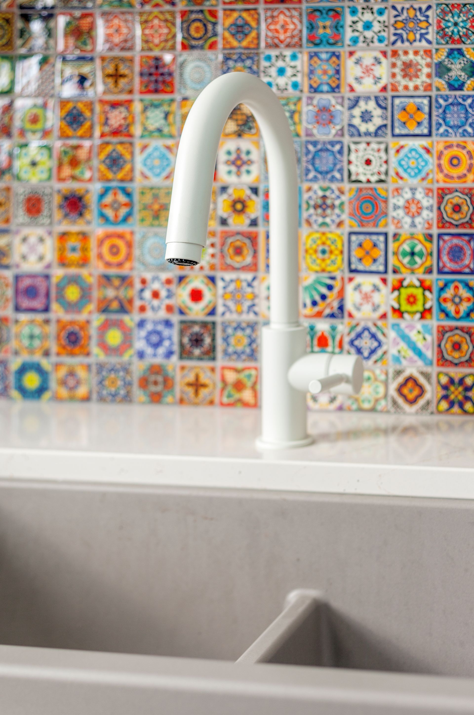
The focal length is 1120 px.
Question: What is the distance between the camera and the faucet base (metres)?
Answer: It's 1.01 meters away.

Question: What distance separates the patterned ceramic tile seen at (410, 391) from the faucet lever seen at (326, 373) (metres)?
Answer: My estimate is 0.21 meters.

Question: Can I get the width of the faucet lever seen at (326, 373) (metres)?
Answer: 0.03 meters wide.

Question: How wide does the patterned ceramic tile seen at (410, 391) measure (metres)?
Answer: That'd be about 0.05 meters.

